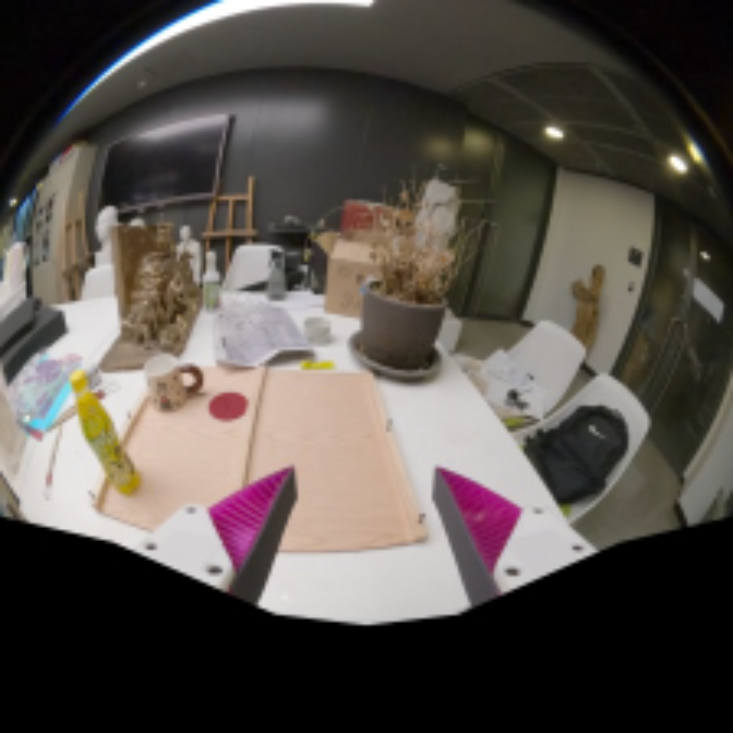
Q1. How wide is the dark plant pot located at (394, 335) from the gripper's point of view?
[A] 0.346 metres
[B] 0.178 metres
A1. B

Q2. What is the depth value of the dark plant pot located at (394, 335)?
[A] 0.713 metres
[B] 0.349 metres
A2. A

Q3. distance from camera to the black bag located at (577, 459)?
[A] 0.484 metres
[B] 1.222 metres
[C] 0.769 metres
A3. C

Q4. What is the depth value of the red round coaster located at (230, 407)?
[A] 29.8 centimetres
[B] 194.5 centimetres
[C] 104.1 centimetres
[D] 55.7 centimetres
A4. D

